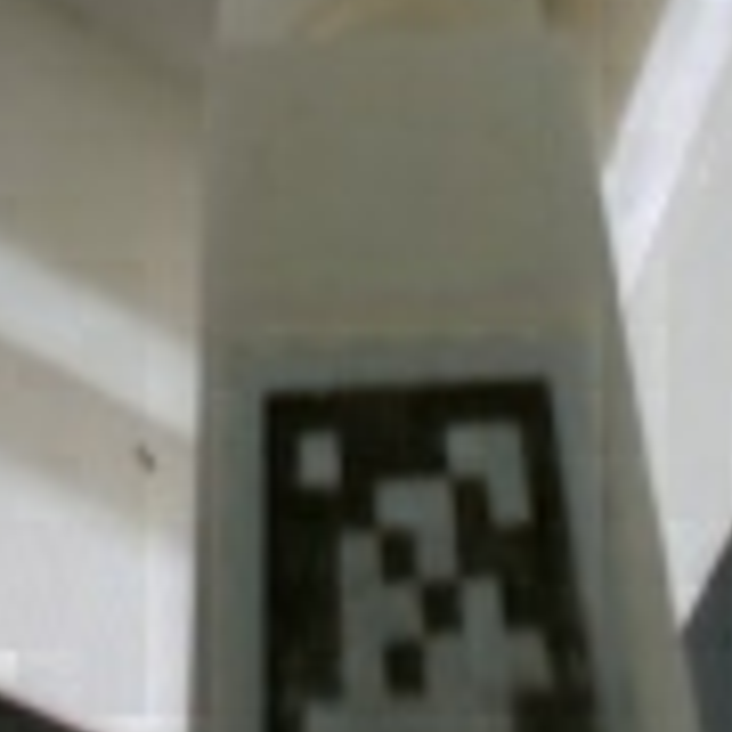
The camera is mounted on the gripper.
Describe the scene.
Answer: A blurry close view shows a pale grey, flat upright piece with a black-and-white square-patterned marker on its lower part. Whitish surfaces with brighter bands lie on both sides, and there are dark areas in the bottom corners. The marker is cut off by the bottom edge of the photo.
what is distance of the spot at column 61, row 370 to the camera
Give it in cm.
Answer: 13.6 centimeters
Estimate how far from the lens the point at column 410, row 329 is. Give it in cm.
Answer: 8.9 centimeters
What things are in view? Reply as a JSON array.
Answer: ["black-and-white patterned marker", "pale grey upright piece", "whitish surfaces", "small dark mark", "dark areas in the bottom corners"]
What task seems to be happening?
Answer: Unclear; possibly viewing a marker up close
